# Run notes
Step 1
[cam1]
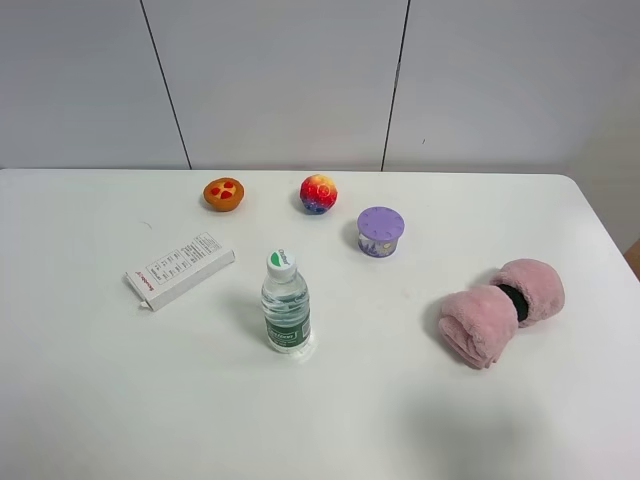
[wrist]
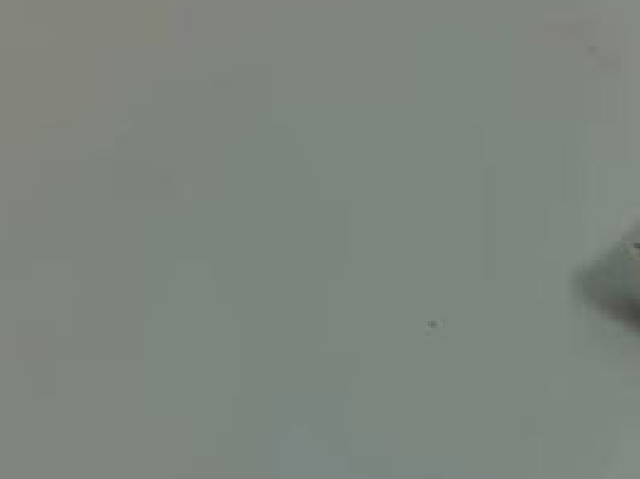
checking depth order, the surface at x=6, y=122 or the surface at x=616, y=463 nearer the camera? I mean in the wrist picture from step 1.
the surface at x=616, y=463
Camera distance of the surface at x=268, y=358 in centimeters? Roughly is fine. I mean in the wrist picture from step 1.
48 centimeters
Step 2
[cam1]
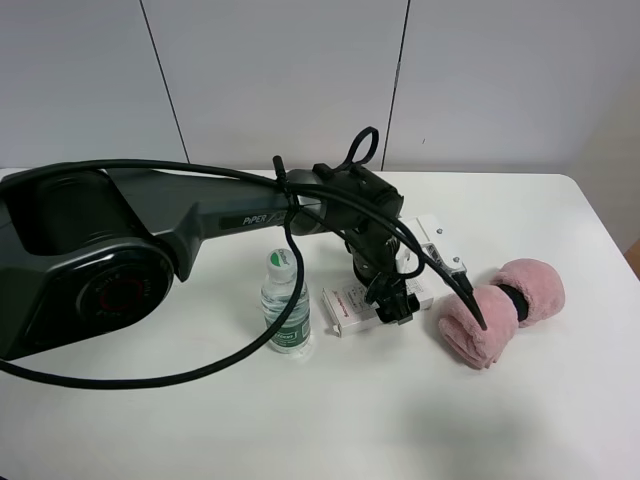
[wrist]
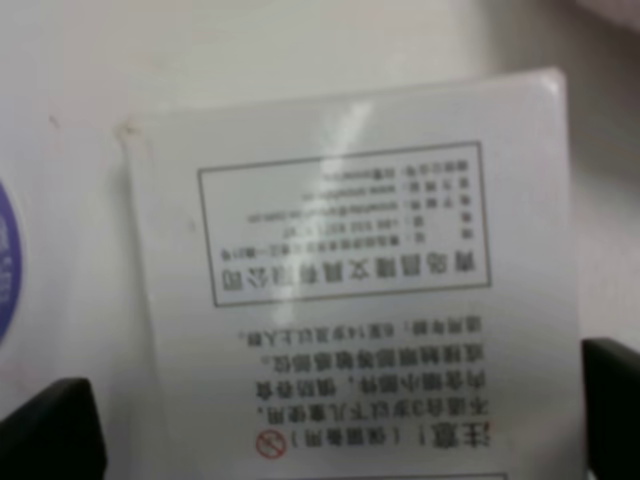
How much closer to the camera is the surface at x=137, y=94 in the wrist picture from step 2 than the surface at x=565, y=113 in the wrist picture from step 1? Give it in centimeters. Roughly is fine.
40 centimeters
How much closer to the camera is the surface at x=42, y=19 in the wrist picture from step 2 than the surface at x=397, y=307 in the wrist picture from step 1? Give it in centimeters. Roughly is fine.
34 centimeters
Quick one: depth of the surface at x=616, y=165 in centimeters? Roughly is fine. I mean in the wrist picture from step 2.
14 centimeters
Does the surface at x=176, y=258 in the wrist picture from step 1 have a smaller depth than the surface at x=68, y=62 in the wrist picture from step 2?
nope
